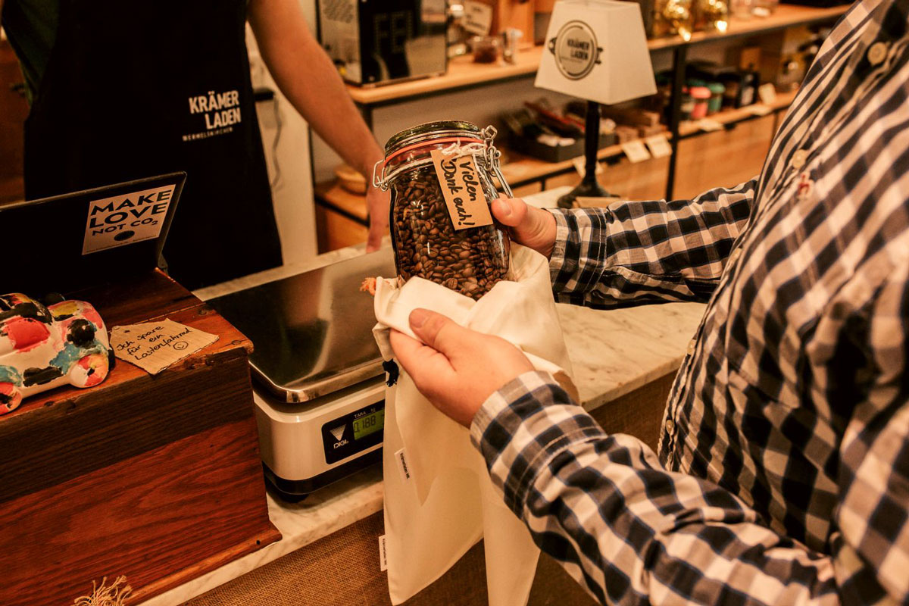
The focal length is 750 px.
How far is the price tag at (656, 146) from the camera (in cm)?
308.8
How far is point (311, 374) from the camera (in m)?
0.900
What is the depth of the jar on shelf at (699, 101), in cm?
356.1
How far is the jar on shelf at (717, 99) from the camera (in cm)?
361.5
